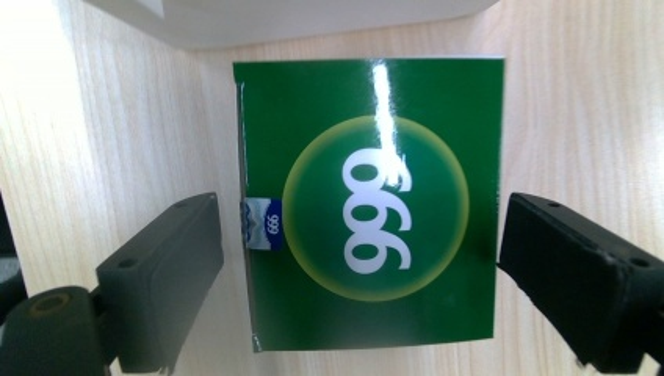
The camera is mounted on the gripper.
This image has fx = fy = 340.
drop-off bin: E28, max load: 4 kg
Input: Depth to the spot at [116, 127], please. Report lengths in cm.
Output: Around 16.5 centimetres
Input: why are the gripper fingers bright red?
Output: They aren't red, they're black.
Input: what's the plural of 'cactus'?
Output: Cacti or cactuses
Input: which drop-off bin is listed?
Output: E28
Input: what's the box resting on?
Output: The box is on a light wood-grain surface.
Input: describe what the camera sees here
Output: A glossy green box printed with a number inside a circle sits on a pale wood-look surface between two black gripper fingers, with a whitish object at the top edge.
